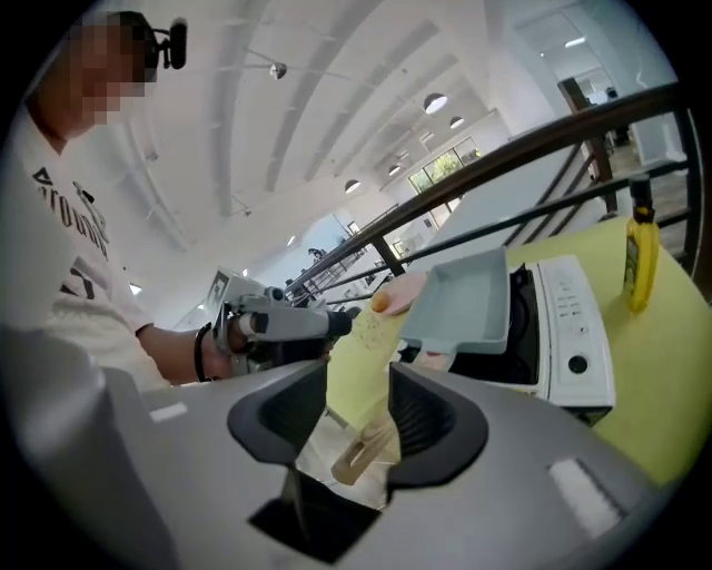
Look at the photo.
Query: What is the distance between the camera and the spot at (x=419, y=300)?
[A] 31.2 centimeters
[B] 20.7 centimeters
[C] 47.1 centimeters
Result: [A]
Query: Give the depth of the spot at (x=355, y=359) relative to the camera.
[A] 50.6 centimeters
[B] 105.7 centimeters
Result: [A]
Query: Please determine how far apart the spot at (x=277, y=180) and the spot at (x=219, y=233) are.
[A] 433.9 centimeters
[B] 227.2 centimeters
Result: [B]
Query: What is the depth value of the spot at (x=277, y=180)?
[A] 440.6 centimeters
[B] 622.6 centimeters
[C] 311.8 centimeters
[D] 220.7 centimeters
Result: [A]
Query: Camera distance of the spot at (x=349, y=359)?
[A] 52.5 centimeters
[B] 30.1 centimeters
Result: [A]
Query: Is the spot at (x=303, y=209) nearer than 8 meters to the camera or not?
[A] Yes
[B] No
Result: [A]
